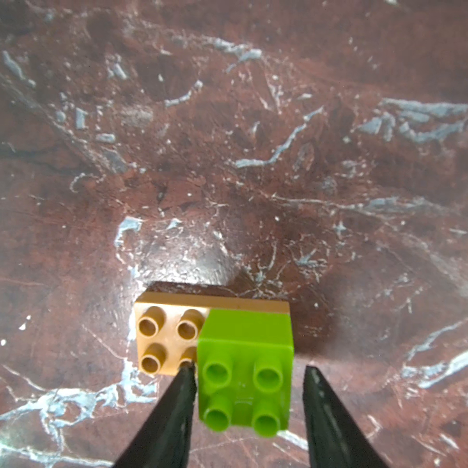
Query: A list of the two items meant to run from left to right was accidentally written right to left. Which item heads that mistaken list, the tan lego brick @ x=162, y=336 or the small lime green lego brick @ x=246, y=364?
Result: the small lime green lego brick
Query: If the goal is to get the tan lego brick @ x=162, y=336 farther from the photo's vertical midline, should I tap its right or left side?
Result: right
